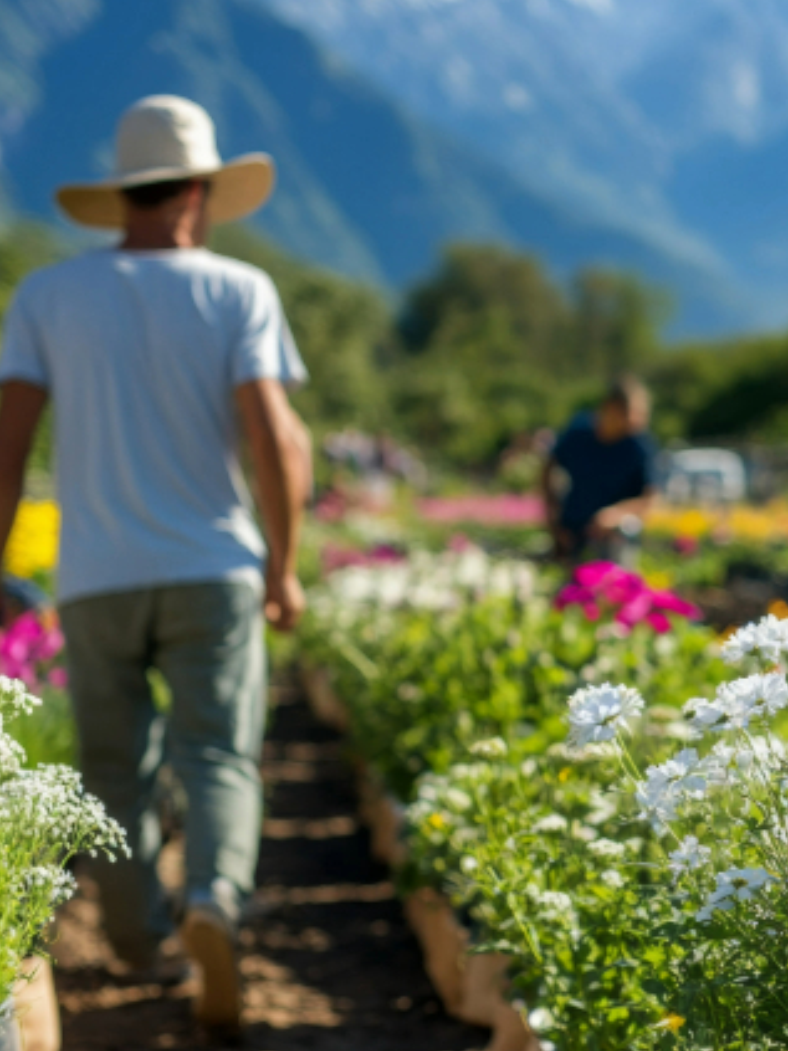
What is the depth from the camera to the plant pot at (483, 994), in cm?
302.8
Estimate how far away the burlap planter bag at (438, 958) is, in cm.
327.2
